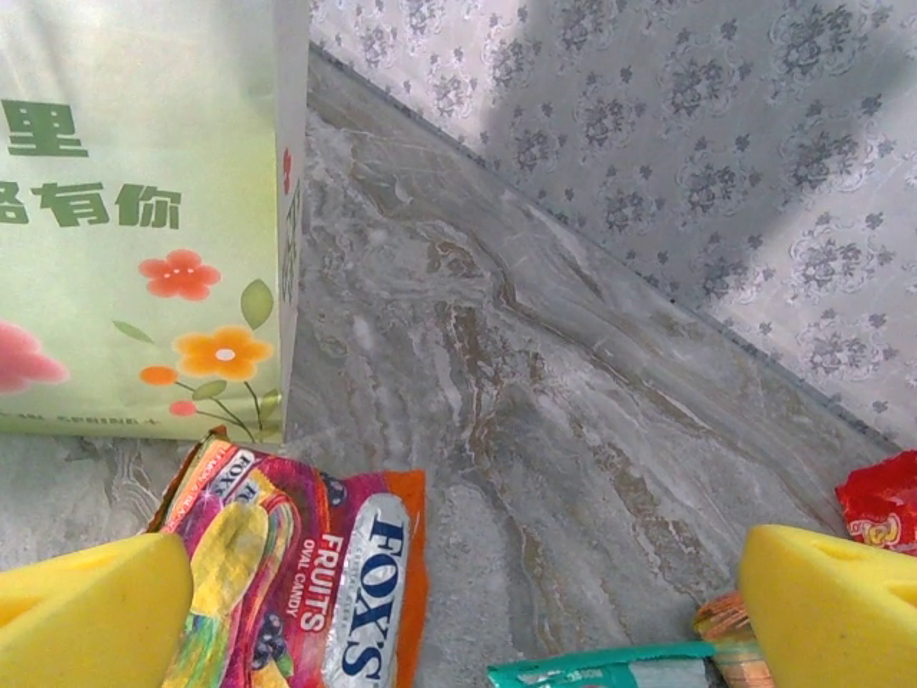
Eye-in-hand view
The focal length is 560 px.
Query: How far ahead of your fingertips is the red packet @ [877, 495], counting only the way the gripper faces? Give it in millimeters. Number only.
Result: 238
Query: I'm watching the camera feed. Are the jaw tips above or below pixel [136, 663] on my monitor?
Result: Above
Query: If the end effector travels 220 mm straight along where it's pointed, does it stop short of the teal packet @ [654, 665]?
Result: Nope
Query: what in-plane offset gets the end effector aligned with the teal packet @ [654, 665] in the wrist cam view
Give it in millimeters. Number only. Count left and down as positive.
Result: [-101, 204]
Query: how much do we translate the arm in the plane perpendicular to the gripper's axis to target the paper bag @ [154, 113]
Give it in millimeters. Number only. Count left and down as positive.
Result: [96, -63]
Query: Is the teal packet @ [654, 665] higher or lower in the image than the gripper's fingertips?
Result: Lower
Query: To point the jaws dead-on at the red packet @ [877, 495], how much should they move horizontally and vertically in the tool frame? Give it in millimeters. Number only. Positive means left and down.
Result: [-294, 191]
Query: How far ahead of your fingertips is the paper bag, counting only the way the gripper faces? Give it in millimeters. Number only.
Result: 117
